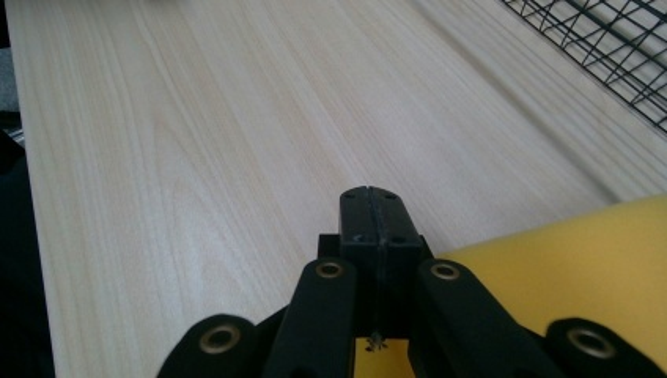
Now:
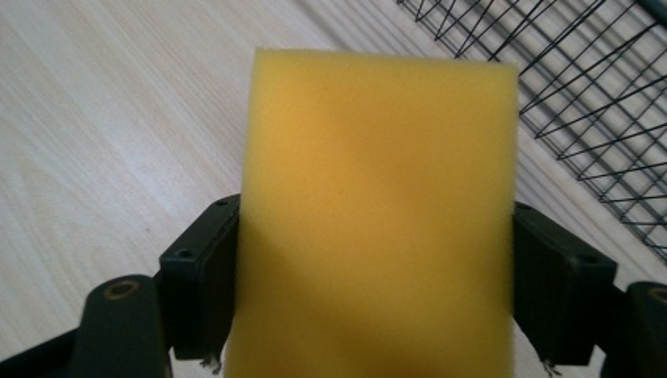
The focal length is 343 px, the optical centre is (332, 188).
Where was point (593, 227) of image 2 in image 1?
out of view
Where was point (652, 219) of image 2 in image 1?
out of view
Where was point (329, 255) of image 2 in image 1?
out of view
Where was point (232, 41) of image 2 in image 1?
[458, 160]
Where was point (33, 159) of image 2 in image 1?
[217, 249]
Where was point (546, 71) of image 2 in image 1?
out of view
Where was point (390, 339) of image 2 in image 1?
out of view
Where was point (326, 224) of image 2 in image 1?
out of view
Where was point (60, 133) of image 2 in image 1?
[251, 225]
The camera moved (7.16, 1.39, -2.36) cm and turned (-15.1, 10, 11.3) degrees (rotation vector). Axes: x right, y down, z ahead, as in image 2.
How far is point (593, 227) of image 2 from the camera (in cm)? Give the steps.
Match in image 1: out of view, so can't triangulate
Depth ≈ 15.4 cm
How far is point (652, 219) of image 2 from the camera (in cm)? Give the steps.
Match in image 1: out of view, so can't triangulate
Depth ≈ 15.4 cm
